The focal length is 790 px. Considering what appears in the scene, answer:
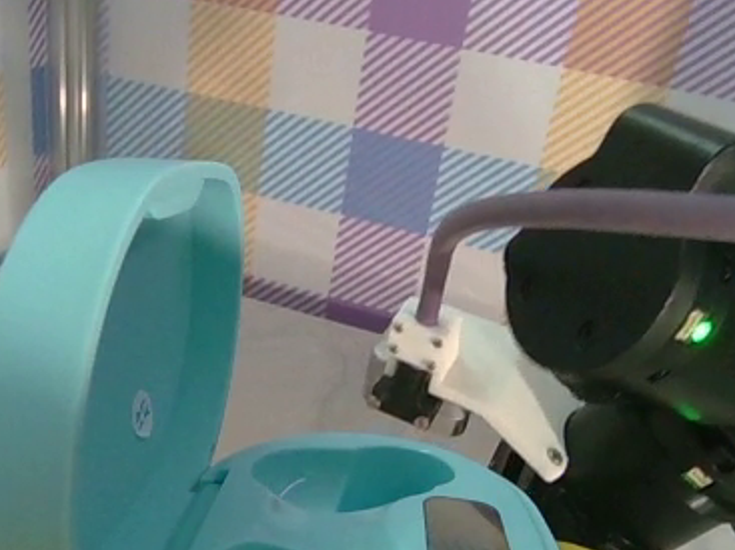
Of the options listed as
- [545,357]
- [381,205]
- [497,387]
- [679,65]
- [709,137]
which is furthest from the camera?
[381,205]

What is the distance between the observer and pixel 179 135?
31.61 inches

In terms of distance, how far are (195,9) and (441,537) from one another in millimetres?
753

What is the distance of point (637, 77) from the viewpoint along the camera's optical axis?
0.66 m

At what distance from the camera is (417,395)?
0.27m

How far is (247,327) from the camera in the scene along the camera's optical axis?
696mm

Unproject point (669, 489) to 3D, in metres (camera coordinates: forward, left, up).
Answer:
(0.241, -0.093, -0.066)

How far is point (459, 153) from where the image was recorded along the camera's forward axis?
0.73m

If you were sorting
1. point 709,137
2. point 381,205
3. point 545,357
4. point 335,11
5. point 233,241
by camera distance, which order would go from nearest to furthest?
point 233,241
point 709,137
point 545,357
point 335,11
point 381,205

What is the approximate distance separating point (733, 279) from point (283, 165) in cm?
64.1

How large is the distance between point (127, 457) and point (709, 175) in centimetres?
13.8

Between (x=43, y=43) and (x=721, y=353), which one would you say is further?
(x=43, y=43)

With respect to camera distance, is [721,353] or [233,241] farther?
[721,353]

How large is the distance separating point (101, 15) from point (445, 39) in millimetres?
347

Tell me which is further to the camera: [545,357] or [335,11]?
[335,11]

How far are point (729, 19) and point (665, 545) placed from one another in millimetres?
513

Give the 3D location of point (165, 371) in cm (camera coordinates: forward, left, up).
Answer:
(8.6, 2.2, -1.1)

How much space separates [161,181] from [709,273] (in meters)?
0.14

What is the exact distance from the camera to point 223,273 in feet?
0.31

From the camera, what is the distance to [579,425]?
0.27 meters

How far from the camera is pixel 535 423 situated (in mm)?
262

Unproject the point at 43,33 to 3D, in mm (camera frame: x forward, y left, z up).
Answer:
(766, 316, 236)

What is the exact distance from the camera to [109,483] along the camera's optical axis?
0.07 m
